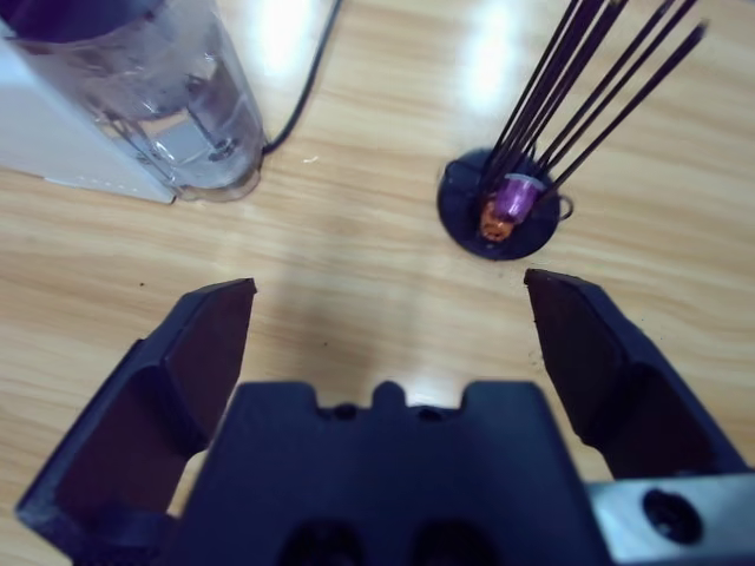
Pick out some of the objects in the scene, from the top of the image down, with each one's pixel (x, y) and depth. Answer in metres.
clear plastic cup: [164, 80], 0.186 m
black cable: [277, 142], 0.323 m
black round holder: [461, 197], 0.314 m

